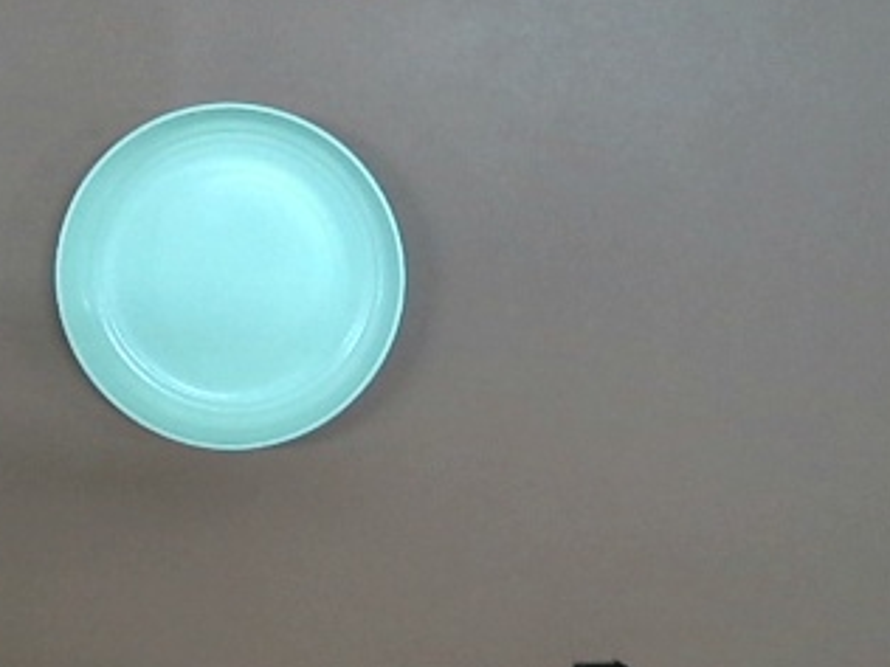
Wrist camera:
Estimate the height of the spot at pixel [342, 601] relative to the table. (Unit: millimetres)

0

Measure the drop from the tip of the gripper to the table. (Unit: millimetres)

487

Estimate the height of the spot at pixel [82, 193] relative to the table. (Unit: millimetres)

25

